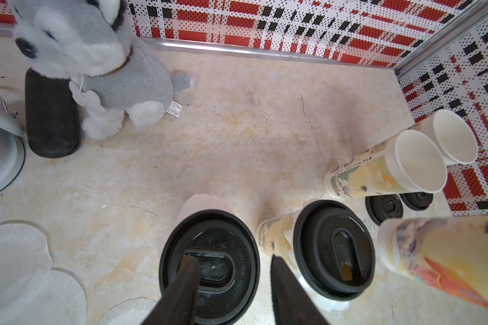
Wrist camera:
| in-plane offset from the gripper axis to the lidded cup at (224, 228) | left: 0.8 centimetres / down: 3.2 centimetres |
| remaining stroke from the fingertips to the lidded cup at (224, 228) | 5.7 centimetres |
